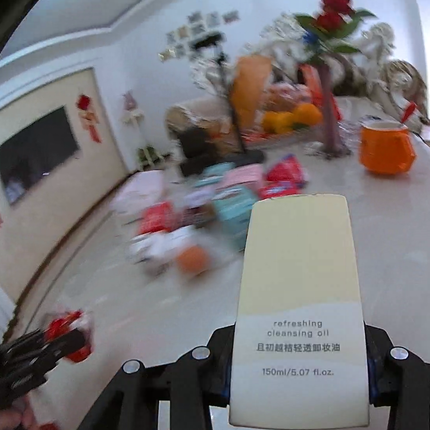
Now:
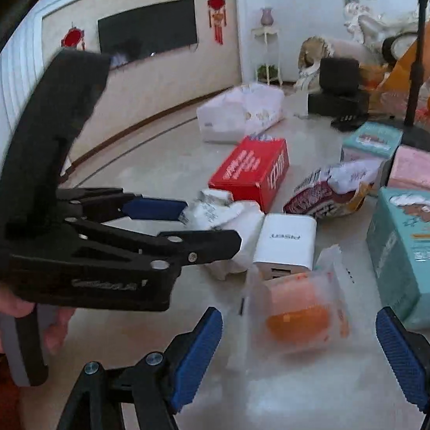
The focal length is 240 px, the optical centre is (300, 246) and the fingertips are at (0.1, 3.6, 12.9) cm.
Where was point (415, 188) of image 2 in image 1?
[232, 187]
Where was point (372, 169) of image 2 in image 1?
[209, 190]
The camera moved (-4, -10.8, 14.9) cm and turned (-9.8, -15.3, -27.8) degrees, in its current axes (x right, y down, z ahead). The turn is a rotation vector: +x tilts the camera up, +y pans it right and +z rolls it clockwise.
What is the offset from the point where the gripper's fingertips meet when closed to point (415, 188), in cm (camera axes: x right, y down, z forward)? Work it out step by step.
Same point in image 1: (232, 187)
Lens distortion: too large to triangulate
Depth ≈ 16.8 cm
Right of the camera ≈ 9.0 cm
Down from the camera ≈ -4.6 cm
Offset = (right, down, depth) - fingertips = (9.0, -4.6, 16.8) - (0.1, 3.6, 12.9) = (8.9, -8.2, 3.9) cm
Would closing now pinch that exact spot? no
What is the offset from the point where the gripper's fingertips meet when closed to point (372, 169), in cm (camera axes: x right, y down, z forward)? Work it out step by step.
Same point in image 1: (209, 190)
Lens distortion: too large to triangulate
Depth ≈ 18.3 cm
Right of the camera ≈ 5.9 cm
Down from the camera ≈ -6.3 cm
Offset = (right, down, depth) - fingertips = (5.9, -6.3, 18.3) - (0.1, 3.6, 12.9) = (5.8, -9.9, 5.4) cm
Would closing now pinch that exact spot? no
